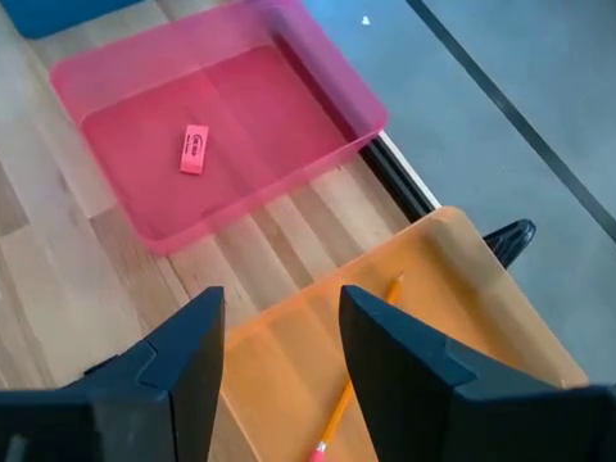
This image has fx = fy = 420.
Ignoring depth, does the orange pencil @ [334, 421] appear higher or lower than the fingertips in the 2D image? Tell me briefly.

In the 2D image, the orange pencil @ [334, 421] appears lower than the fingertips.

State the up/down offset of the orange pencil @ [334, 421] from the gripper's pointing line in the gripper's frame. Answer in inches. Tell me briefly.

Offset is 8.4 inches down.

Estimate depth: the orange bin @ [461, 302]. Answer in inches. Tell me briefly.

I'd say 15.7 inches.

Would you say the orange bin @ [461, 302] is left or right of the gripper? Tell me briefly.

I'm going with right.

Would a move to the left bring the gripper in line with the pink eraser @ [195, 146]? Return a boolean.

True

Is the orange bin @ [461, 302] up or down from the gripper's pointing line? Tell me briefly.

It's down.

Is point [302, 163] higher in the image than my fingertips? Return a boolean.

True.

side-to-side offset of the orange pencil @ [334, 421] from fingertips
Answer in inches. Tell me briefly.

That's 2.4 inches to the right.

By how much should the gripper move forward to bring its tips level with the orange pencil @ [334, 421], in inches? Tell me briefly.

Roughly 6.7 inches.

